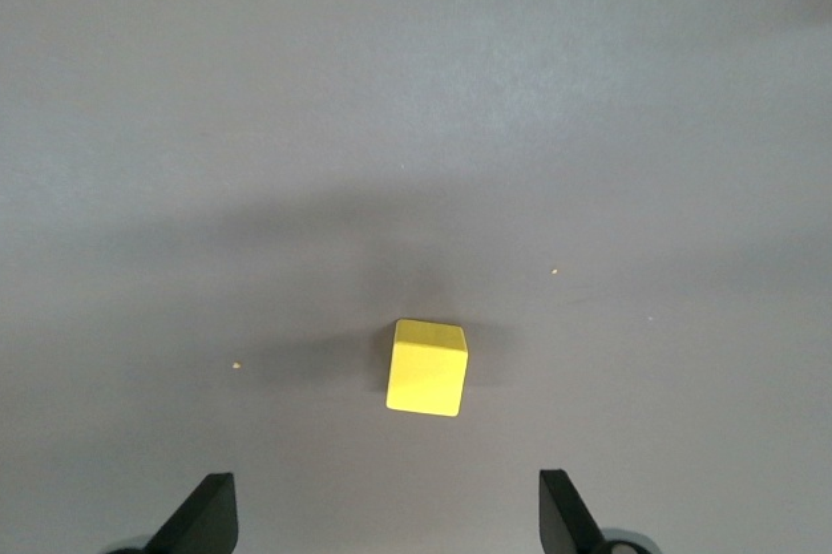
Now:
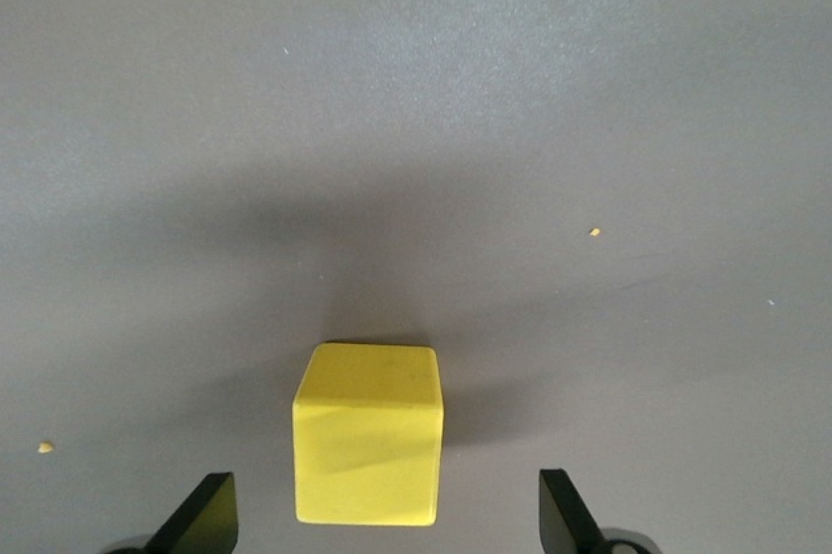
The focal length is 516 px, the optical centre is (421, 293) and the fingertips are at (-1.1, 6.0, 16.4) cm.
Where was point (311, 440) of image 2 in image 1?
[399, 363]
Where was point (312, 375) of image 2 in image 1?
[400, 331]
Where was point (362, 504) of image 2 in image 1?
[420, 401]
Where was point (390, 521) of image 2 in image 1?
[433, 412]
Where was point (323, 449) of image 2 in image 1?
[404, 369]
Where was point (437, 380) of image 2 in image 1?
[465, 343]
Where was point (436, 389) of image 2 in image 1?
[464, 347]
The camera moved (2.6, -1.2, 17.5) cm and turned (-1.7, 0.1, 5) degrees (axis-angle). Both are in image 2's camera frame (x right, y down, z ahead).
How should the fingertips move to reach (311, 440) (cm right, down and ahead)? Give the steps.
In image 1: (399, 363)
Lens distortion: small
With the camera's turn undone = (399, 363) rotated by (1.7, -0.1, -5) degrees = (404, 349)
Parallax in x = 404 - 311 = 93 px
Pixels from centre = 404 - 421 = -17 px
Depth = (focal length · move right - pixels from centre · move ahead) / parallax = (516 · 2.6 - (-17) · 17.5) / 93 = (1341.6 - (-297.5)) / 93 = 1639.1 / 93 = 17.6 cm
Right of the camera = (x - centre x) · depth / focal length = (311 - 421) · 17.6 / 516 = -3.8 cm
Down from the camera = (y - centre y) · depth / focal length = (440 - 293) · 17.6 / 516 = 5.0 cm
From the fingertips = (right, down, depth) - fingertips = (-3.8, 5.0, 17.6) - (-1.1, 6.0, 16.4) = (-2.7, -1.0, 1.2) cm
Would the fingertips close on that exact spot? maybe
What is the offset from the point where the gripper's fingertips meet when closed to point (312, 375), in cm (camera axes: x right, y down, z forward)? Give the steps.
In image 1: (400, 331)
Lens distortion: small
With the camera's turn undone = (400, 331) rotated by (1.7, -0.1, -5) degrees = (402, 317)
Parallax in x = 402 - 312 = 90 px
Pixels from centre = 402 - 421 = -19 px
Depth = (focal length · move right - pixels from centre · move ahead) / parallax = (516 · 2.6 - (-19) · 17.5) / 90 = (1341.6 - (-332.5)) / 90 = 1674.1 / 90 = 18.6 cm
Right of the camera = (x - centre x) · depth / focal length = (312 - 421) · 18.6 / 516 = -3.9 cm
Down from the camera = (y - centre y) · depth / focal length = (375 - 293) · 18.6 / 516 = 3.0 cm
From the fingertips = (right, down, depth) - fingertips = (-3.9, 3.0, 18.6) - (-1.1, 6.0, 16.4) = (-2.8, -3.0, 2.2) cm
Would the fingertips close on that exact spot? no
